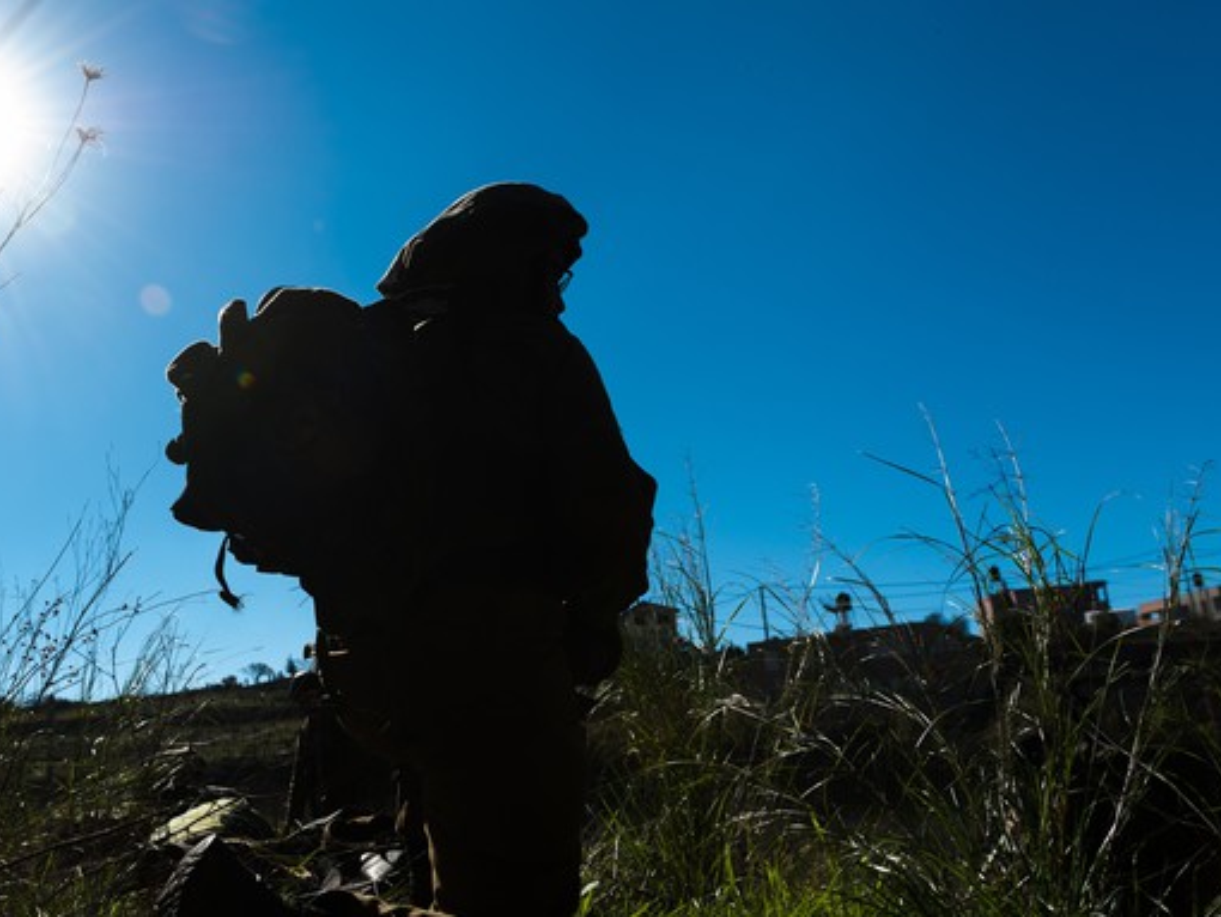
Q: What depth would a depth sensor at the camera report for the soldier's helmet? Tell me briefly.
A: The camera is 2.15 m from the soldier's helmet.
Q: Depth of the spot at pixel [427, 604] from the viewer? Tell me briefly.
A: Roughly 1.96 m from the viewpoint.
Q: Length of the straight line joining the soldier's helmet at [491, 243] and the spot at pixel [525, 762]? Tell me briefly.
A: About 0.80 m, straight-line.
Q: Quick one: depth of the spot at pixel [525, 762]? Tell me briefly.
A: Close to 1.90 m.
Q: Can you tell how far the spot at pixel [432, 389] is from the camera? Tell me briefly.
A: It's roughly 2.06 m from the lens.
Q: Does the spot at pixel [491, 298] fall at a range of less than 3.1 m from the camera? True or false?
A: True
